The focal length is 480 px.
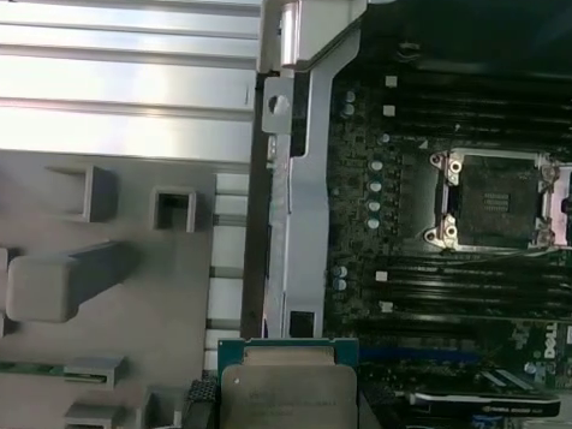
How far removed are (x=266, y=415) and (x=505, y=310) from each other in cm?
27.3

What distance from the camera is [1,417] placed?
0.341 metres

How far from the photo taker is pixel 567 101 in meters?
0.357

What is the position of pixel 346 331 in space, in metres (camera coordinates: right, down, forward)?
(0.044, 0.085, 0.349)

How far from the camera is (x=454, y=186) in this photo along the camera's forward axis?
0.352 metres

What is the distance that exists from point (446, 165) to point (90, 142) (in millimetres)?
263

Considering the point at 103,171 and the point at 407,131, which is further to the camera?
the point at 407,131

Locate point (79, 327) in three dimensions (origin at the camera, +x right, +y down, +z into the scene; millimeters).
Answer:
(-154, 84, 345)

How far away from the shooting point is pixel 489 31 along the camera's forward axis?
0.272 meters

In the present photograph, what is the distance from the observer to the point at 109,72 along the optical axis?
1.150ft

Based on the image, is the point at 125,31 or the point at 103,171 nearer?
the point at 103,171

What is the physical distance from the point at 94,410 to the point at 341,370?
0.269 m

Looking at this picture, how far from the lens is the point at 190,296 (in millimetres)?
352

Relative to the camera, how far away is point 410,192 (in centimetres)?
34.8

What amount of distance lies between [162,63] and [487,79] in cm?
24.0

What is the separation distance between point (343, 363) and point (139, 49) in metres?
0.294

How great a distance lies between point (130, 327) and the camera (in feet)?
1.143

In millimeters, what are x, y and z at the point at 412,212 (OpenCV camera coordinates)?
(92, -2, 351)

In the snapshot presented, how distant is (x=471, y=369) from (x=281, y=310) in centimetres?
19.3

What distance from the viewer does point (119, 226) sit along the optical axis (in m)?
0.347
